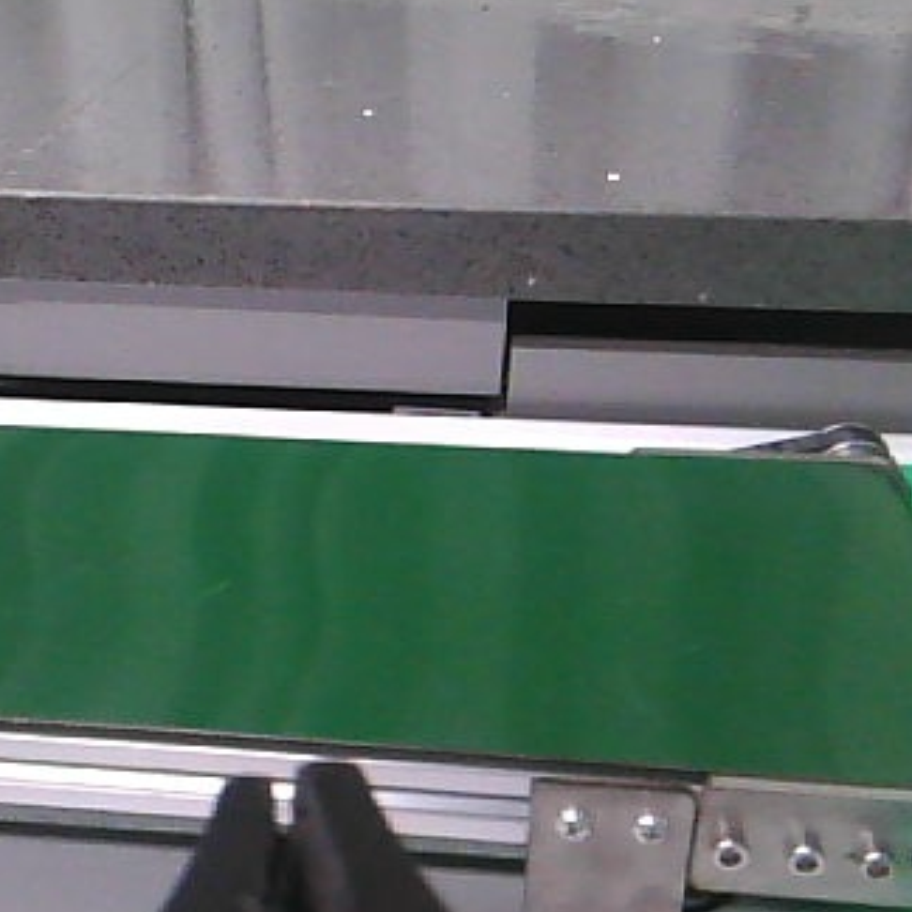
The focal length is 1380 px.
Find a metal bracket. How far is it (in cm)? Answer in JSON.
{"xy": [609, 837], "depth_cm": 29.5}
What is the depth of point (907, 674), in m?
0.32
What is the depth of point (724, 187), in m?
0.58
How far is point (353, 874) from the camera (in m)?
0.09
